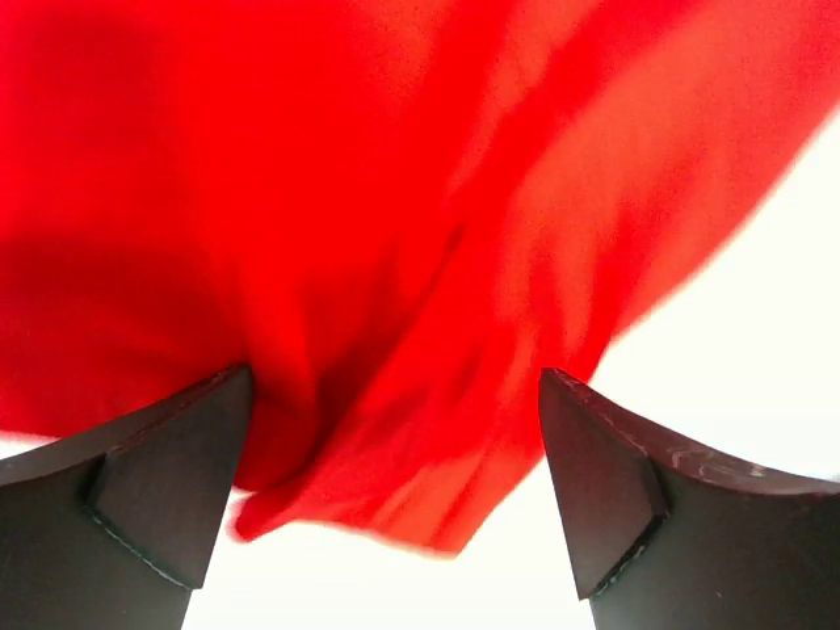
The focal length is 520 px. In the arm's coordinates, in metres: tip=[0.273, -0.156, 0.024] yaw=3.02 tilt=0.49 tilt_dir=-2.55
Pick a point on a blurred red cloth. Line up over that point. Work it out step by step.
Blurred red cloth: pixel (433, 197)
Going straight down, the gripper lands at: (390, 375)
Error right in the image: about 0.016 m
Error up in the image: about 0.049 m
Image right, in the arm's axes = (cos(yaw), sin(yaw)) = (cos(3.02), sin(3.02)) = (-0.993, 0.121)
Image up, in the arm's axes = (-sin(yaw), cos(yaw)) = (-0.121, -0.993)
Move = error right * image right + error up * image up = 0.016 * (-0.993, 0.121) + 0.049 * (-0.121, -0.993) = (-0.022, -0.047) m
Goal = tip + move = (0.273, -0.156) + (-0.022, -0.047) = (0.251, -0.203) m
Length of the move = sqrt((-0.022)^2 + (-0.047)^2) = 0.052 m
Lined up already (within 0.02 m)? 0.052 >= 0.02, so no
